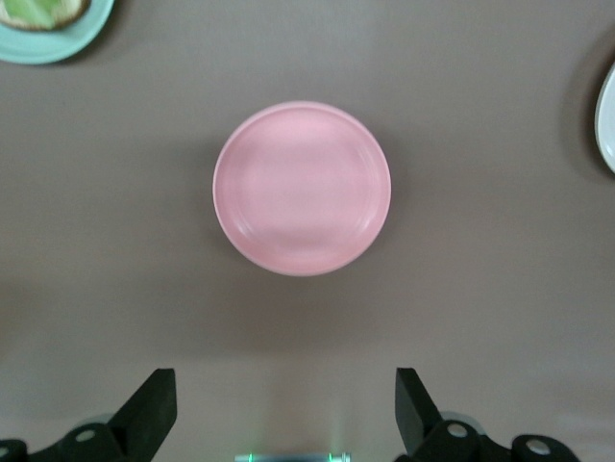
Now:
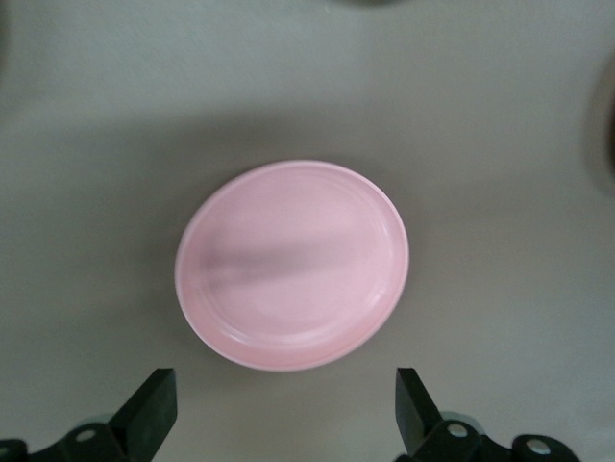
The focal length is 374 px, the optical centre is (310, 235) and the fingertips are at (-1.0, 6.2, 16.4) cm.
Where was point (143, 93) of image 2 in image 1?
[209, 44]
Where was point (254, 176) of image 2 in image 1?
[280, 109]
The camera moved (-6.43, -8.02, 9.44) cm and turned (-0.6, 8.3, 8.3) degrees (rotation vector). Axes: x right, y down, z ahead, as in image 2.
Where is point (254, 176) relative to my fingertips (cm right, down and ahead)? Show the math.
Match in image 1: (280, 109)
Lens distortion: small
Without the rotation = (280, 109) rotated by (0.6, -8.3, -8.3) degrees = (205, 111)
Shift in y = 111 - 176 = -65 px
Pixels from centre = 111 - 235 = -124 px
Depth = (focal length * move down - pixels from centre * move ahead) / shift = (374 * (-8.02) - (-124) * 9.44) / (-65) = (-2999.48 - (-1170.56)) / (-65) = -1828.92 / (-65) = 28.1 cm
Right of the camera = (x - centre x) * depth / focal length = (254 - 310) * 28.1 / 374 = -4.2 cm
Down from the camera = (y - centre y) * depth / focal length = (176 - 235) * 28.1 / 374 = -4.4 cm
Offset = (right, down, depth) - fingertips = (-4.2, -4.4, 28.1) - (-1.0, 6.2, 16.4) = (-3.2, -10.6, 11.7) cm
Between the fingers? no
